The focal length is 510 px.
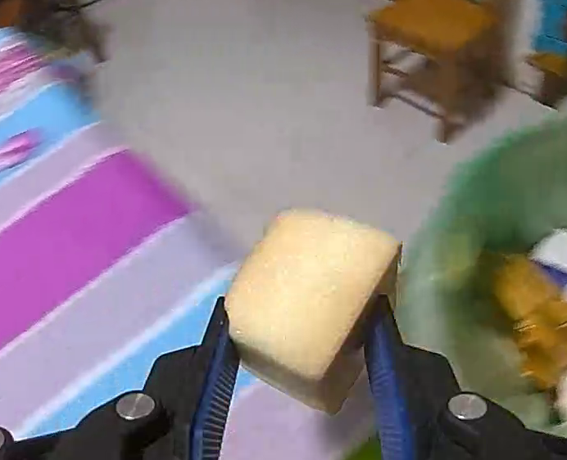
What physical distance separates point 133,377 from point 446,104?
1.069 metres

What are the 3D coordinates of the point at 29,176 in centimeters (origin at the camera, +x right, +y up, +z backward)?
(-15.6, 3.0, -28.1)

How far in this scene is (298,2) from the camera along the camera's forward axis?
1.732m

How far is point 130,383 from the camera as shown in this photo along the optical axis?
0.627 feet

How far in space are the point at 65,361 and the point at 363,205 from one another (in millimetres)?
954

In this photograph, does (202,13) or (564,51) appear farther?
(202,13)

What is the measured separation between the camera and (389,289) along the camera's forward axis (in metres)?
0.116

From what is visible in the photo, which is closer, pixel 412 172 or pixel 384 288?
pixel 384 288

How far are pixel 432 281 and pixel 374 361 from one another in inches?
4.28

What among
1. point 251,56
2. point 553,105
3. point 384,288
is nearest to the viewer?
point 384,288

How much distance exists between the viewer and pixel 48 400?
189mm

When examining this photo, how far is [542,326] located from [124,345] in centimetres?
21.2

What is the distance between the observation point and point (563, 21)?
0.999 metres

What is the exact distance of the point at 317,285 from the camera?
0.103 m

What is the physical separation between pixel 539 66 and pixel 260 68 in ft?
2.720

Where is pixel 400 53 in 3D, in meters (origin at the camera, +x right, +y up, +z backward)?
(0.320, 0.481, -1.296)

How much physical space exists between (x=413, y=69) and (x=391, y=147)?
270mm

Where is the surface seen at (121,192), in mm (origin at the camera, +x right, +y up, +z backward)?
(-86, 19, -259)

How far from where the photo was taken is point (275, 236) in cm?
11.4

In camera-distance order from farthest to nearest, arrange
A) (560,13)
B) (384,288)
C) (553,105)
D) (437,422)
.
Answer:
(553,105) > (560,13) > (384,288) > (437,422)

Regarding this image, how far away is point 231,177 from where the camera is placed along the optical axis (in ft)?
4.031

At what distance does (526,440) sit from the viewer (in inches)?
2.64

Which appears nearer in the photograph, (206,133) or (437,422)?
(437,422)
